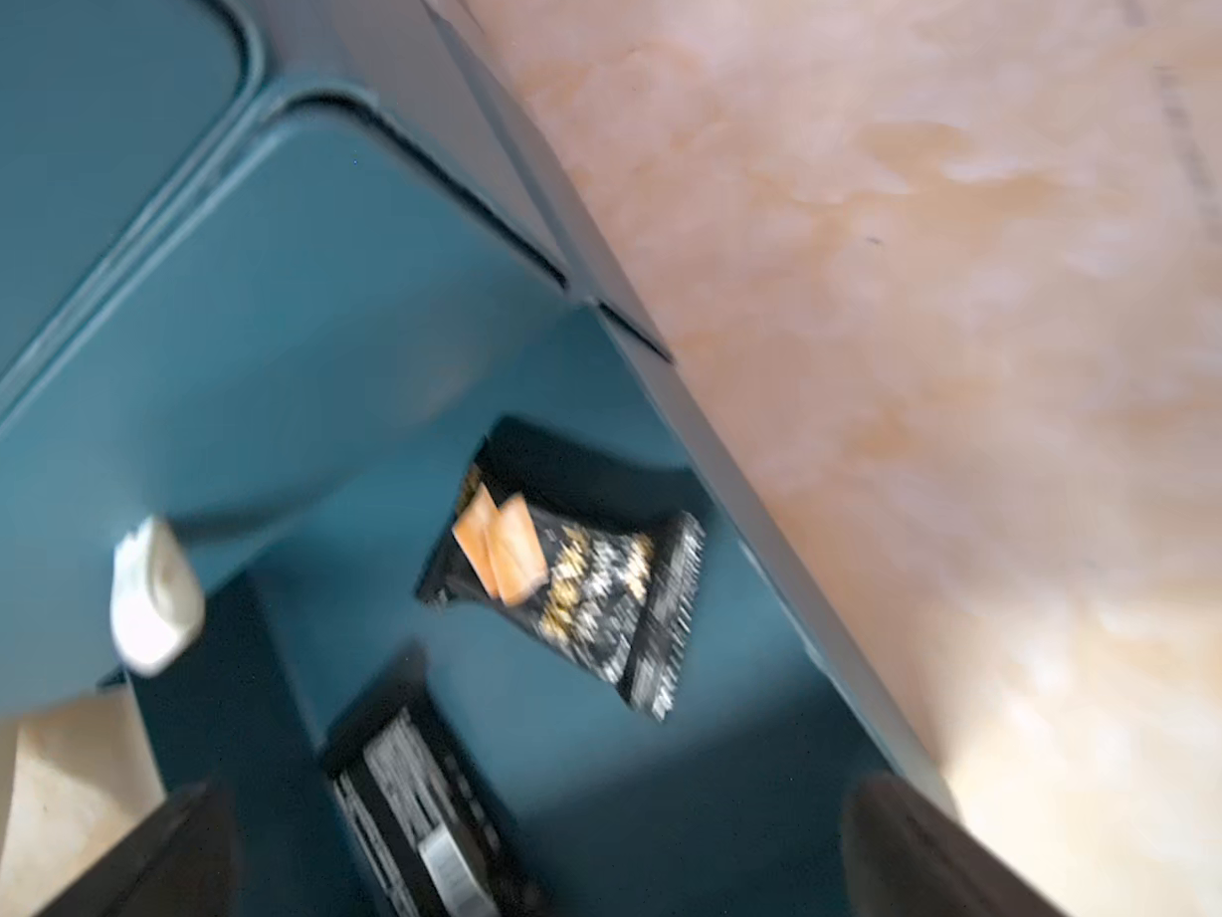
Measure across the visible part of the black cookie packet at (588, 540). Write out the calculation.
Actual size ≈ 5.6 cm
Opposite edges: (545, 643), (622, 462)
Size in pixels = sqrt((622 - 545)^2 + (643 - 462)^2) = 197 px
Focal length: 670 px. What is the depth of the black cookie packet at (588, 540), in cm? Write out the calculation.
Depth = focal length * actual size / size in pixels = 670 * 5.6 / 197 = 19.0 cm
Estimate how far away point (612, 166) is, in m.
0.221
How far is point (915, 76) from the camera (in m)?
0.182
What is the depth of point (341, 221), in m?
0.090
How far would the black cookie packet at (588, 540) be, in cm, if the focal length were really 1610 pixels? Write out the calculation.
Depth = focal length * actual size / size in pixels = 1610 * 5.6 / 197 = 45.8 cm
